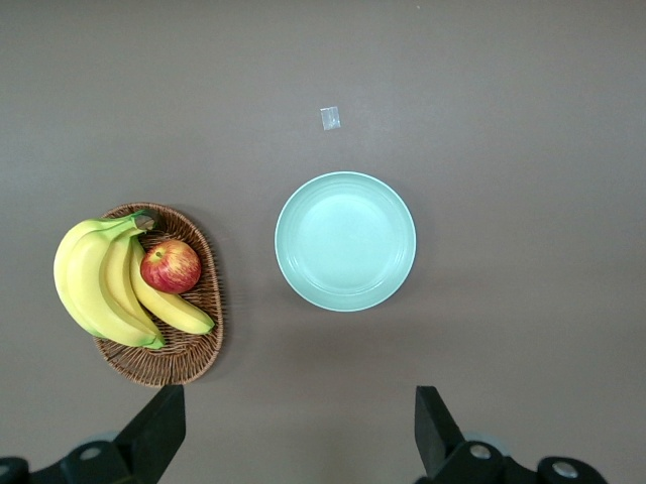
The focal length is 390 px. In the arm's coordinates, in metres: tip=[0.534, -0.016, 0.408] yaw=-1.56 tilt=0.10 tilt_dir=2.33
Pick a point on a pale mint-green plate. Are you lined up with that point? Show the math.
Pale mint-green plate: at (344, 242)
Where the gripper would land: (340, 244)
Offset right in the picture ~ 0.005 m
Offset up in the picture ~ 0.002 m
Picture right, in the arm's axes = (cos(yaw), sin(yaw)) = (cos(-1.56), sin(-1.56)) = (0.011, -1.000)
Picture up, in the arm's axes = (-sin(yaw), cos(yaw)) = (1.000, 0.011)
Move = offset right * picture right + offset up * picture up = 0.005 * (0.011, -1.000) + 0.002 * (1.000, 0.011) = (0.002, -0.005) m
Target = tip + move = (0.534, -0.016) + (0.002, -0.005) = (0.536, -0.021) m
Distance to move = sqrt(0.002**2 + (-0.005)**2) = 0.005 m
Lined up (within 0.02 m)? 0.005 < 0.02, so yes
